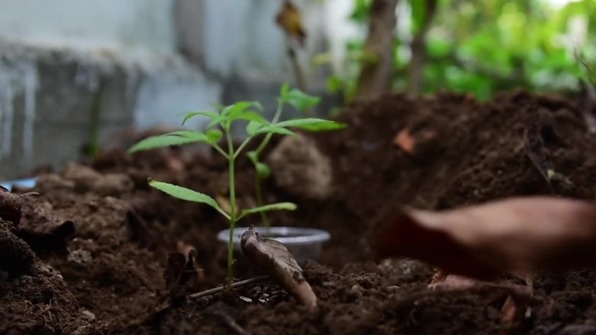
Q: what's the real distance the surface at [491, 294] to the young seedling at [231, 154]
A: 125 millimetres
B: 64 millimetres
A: A
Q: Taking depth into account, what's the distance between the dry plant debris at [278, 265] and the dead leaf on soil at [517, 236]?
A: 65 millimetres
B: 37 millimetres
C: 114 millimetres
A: C
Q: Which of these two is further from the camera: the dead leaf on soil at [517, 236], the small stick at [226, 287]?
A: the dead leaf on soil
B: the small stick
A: B
